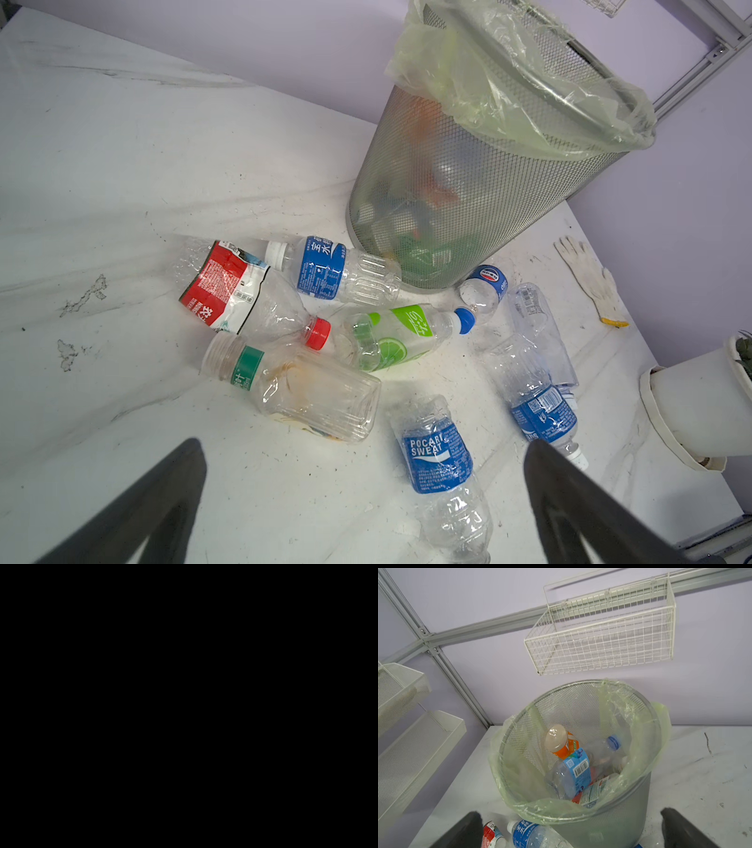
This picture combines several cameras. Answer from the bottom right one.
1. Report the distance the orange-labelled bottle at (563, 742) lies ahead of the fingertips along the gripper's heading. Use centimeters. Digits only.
26.3
